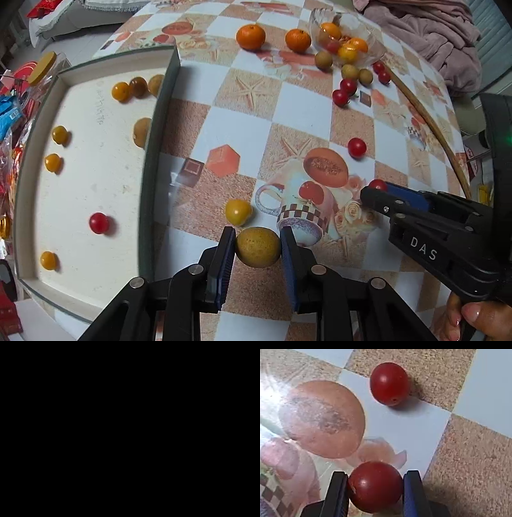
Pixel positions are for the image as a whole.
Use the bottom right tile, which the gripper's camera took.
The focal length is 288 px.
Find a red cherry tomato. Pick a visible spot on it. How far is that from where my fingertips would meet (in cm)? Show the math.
Where the fingertips would meet: at (376, 487), depth ≈ 12.9 cm
Red cherry tomato: at (375, 486), depth ≈ 11.2 cm
Forward = object depth - fingertip depth = 11.2 - 12.9 = -1.7 cm
Right of the fingertips ≈ -0.1 cm
Down from the fingertips ≈ -0.6 cm
Straight-line distance = √(forward² + right² + down²) = √((-1.7)² + (-0.1)² + (-0.6)²) = 1.8 cm
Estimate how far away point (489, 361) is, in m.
0.15
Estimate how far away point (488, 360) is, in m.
0.15
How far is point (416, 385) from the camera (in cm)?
15.7
